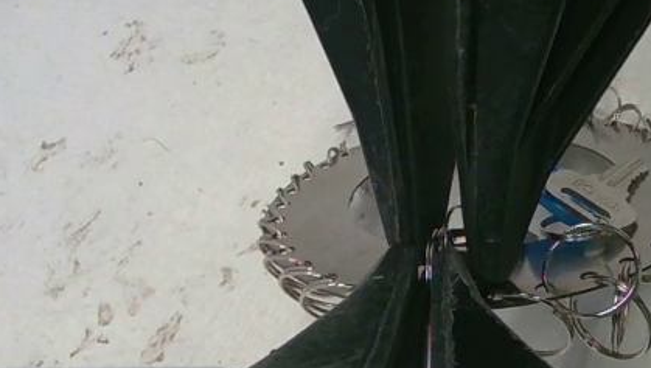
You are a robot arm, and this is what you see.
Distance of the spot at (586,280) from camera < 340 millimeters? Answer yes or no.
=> Yes
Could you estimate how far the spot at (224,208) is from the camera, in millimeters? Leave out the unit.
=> 303
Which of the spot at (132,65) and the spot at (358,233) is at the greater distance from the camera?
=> spot at (132,65)
